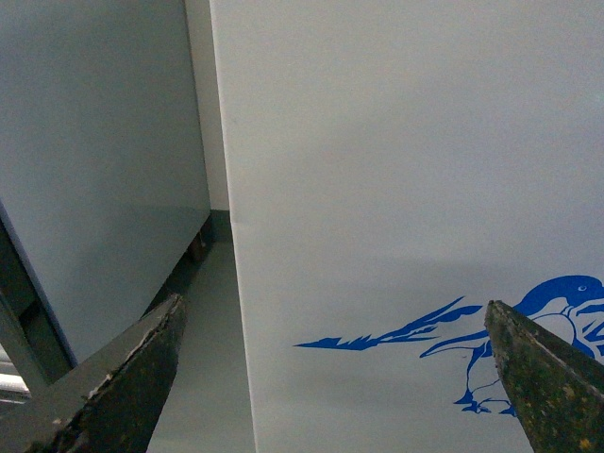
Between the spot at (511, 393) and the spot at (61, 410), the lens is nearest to the spot at (61, 410).
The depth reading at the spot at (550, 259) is 206 millimeters.
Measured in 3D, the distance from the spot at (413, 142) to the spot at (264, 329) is 157 millimeters.
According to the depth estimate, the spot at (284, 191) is 204 millimeters from the camera.
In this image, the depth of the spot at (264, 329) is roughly 260 millimeters.
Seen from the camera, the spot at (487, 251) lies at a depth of 207 millimeters.
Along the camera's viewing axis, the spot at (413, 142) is 182 millimeters out.
